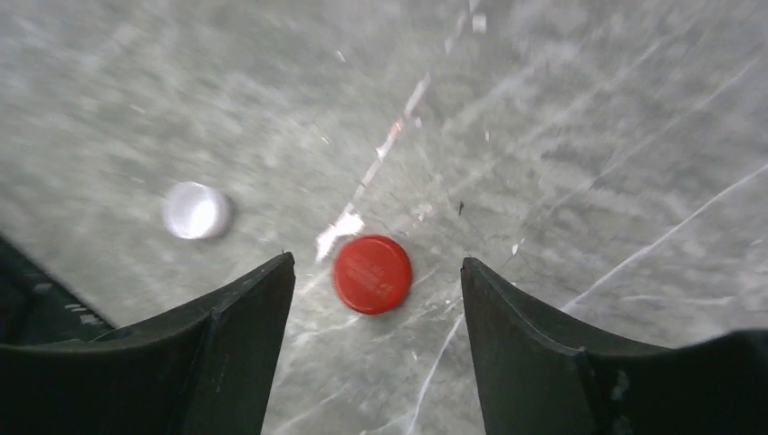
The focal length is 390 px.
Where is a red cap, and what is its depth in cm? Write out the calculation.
Position in the image: (371, 265)
Endpoints: (335, 287), (409, 262)
Apparent size = sqrt((409 - 335)^2 + (287 - 262)^2) = 78 px
Physical size ≈ 4.0 cm
Depth = focal length * physical size / apparent size = 390 * 4.0 / 78 = 20.0 cm
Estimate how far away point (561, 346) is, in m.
0.07
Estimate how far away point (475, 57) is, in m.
0.20
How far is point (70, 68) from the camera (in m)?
0.25
